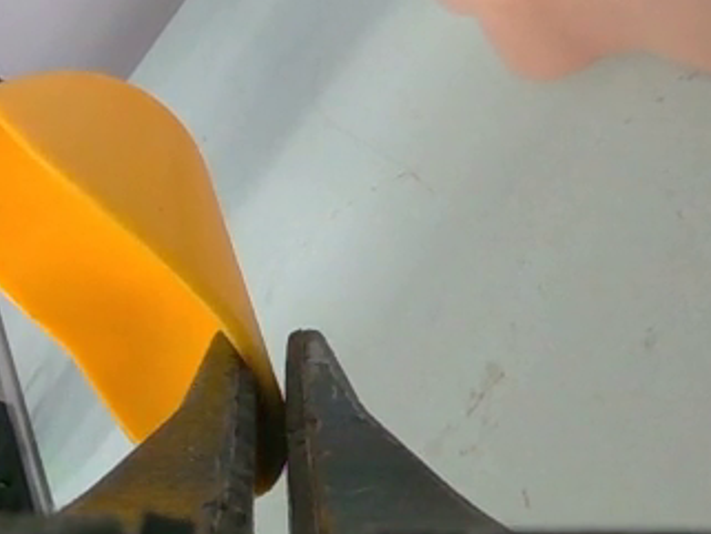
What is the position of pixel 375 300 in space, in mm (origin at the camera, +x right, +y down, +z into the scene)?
(9, 16, 488)

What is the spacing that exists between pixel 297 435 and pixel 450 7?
46.6cm

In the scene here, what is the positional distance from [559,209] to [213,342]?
0.322 meters

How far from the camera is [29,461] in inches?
25.40

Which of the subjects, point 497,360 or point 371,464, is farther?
point 497,360

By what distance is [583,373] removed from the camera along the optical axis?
0.391m

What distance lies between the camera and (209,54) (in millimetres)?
720

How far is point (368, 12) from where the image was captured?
0.598 m

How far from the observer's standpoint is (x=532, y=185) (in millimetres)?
450

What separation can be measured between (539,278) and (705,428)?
0.334ft

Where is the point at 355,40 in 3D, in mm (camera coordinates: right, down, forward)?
(-1, -142, 594)

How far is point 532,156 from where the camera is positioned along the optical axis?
0.458 meters

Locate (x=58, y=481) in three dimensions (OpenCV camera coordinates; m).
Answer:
(-0.196, 0.141, 0.617)

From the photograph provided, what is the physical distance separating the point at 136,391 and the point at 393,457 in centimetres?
9.7

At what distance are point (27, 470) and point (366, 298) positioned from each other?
11.80 inches

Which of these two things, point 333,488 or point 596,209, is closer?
point 333,488

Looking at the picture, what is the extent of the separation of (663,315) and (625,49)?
0.135 metres

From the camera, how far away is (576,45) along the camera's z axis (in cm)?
44.9

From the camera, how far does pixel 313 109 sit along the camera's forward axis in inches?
23.38

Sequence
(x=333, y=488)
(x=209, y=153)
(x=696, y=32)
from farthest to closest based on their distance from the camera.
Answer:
1. (x=209, y=153)
2. (x=696, y=32)
3. (x=333, y=488)

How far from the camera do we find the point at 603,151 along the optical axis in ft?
1.412

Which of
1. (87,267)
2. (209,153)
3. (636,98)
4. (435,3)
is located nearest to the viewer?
(87,267)

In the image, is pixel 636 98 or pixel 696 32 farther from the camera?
pixel 636 98
